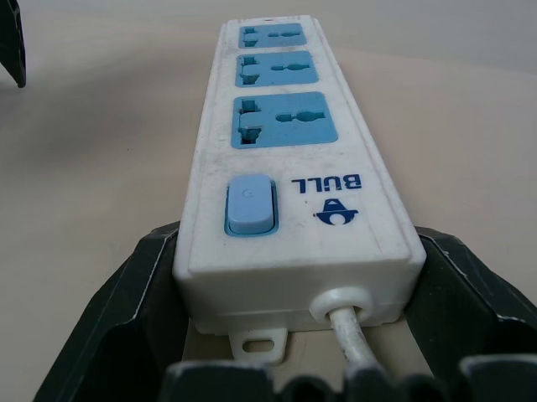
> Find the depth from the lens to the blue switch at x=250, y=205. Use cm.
around 7.6 cm
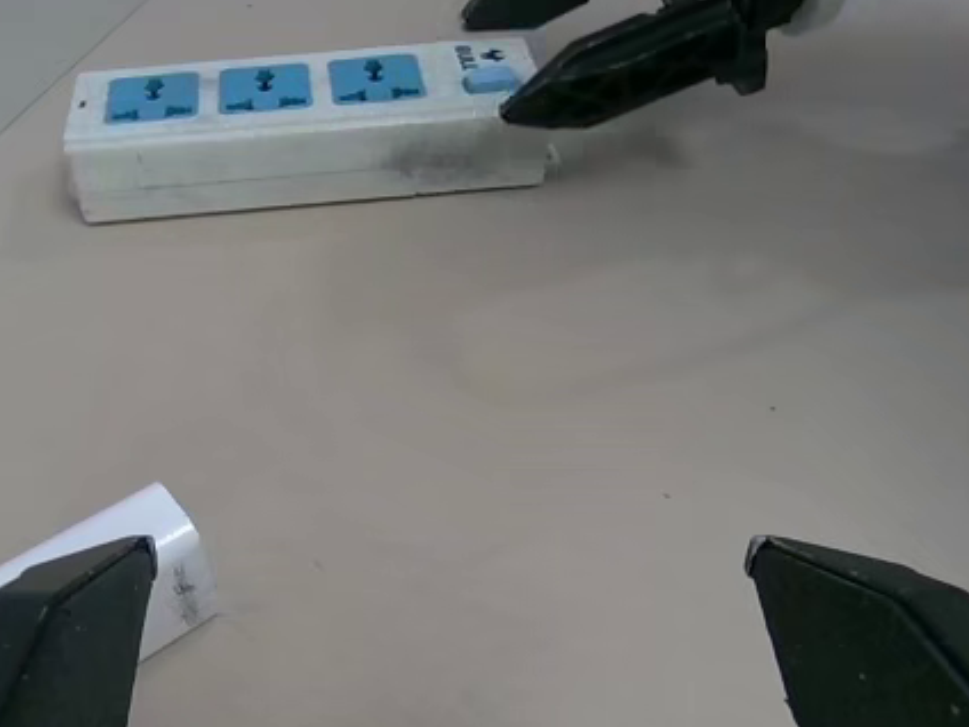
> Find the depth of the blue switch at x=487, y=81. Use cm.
around 31.1 cm
